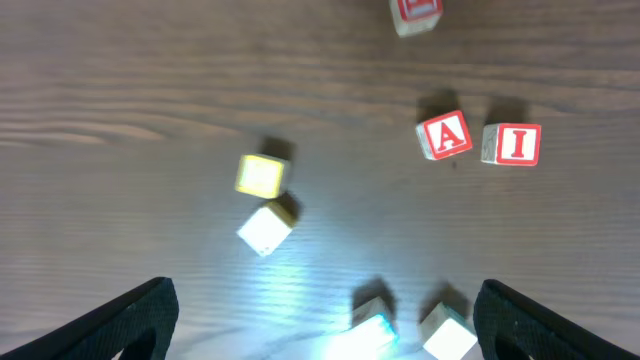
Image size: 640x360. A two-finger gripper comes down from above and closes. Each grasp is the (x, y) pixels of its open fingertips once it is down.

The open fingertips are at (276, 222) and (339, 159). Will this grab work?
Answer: No

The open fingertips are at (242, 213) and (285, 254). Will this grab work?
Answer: Yes

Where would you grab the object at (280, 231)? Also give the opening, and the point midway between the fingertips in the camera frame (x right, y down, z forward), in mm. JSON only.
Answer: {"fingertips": [[249, 204], [293, 246]], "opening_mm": 54, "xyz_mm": [-45, 39, 284]}

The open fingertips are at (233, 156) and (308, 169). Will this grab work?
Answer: Yes

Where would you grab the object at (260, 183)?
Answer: [[239, 167], [298, 180]]

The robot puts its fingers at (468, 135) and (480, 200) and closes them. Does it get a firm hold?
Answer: No

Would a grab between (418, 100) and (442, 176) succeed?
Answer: Yes

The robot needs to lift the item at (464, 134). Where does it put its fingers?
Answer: [[407, 147], [471, 124]]

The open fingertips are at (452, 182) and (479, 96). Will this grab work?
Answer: No

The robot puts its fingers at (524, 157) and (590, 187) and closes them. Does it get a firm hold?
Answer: No

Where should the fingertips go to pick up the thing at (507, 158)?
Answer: [[494, 181], [517, 108]]

